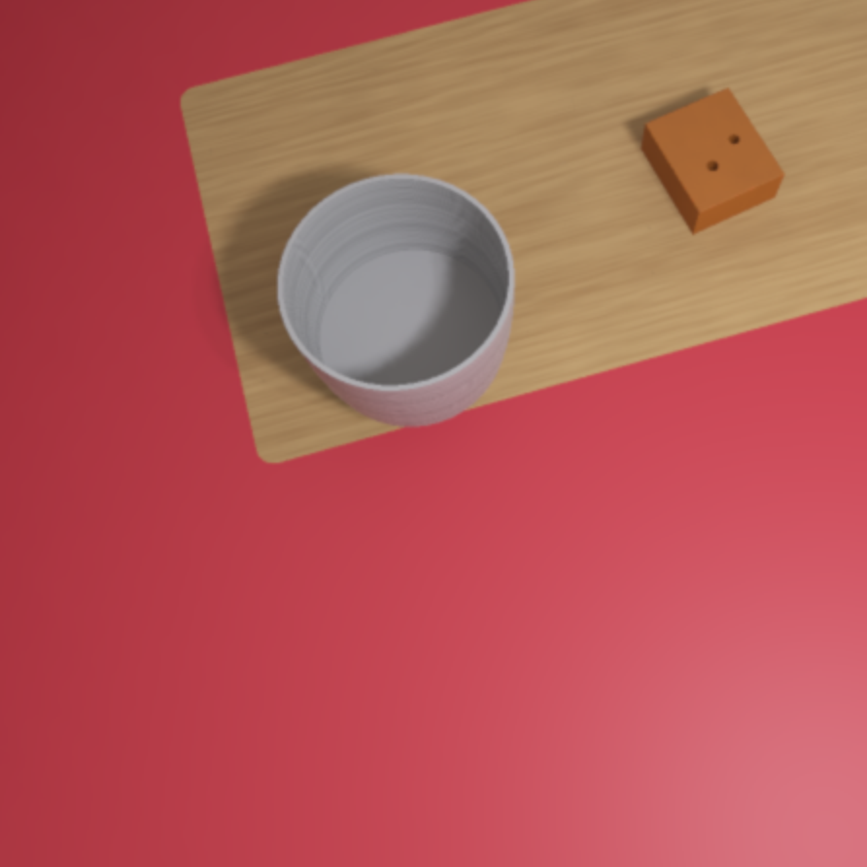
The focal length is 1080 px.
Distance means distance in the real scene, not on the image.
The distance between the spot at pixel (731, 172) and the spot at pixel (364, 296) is 213 millimeters.
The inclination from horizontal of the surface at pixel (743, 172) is 0 degrees.
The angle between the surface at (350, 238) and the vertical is 5 degrees.
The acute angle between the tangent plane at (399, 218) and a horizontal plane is 85 degrees.
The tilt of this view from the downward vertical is 18 degrees.
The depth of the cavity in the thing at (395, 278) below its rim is 69 millimeters.
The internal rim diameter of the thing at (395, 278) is 110 millimeters.
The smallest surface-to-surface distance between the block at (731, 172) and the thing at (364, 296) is 113 millimeters.
